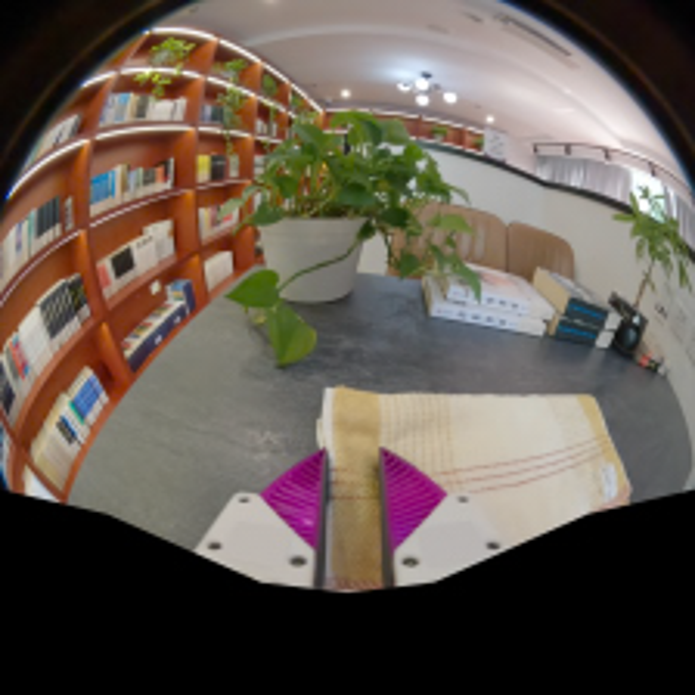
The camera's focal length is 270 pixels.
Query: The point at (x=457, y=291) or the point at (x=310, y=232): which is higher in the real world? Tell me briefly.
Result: The point at (x=310, y=232) is higher.
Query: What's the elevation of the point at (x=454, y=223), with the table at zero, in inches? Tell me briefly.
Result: Its height is 5.4 inches.
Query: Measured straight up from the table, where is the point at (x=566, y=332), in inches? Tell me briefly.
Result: Its height is 0.6 inches.
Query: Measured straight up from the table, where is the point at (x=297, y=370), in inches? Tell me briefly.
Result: It's 0.0 inches up.
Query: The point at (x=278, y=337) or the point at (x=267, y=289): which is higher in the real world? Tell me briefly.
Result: The point at (x=267, y=289) is higher.
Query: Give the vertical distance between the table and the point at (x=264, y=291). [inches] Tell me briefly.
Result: It's 2.8 inches up.
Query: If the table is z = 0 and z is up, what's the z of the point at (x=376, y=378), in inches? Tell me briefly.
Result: It's 0.0 inches up.
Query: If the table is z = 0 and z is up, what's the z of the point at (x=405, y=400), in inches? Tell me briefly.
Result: It's 0.7 inches up.
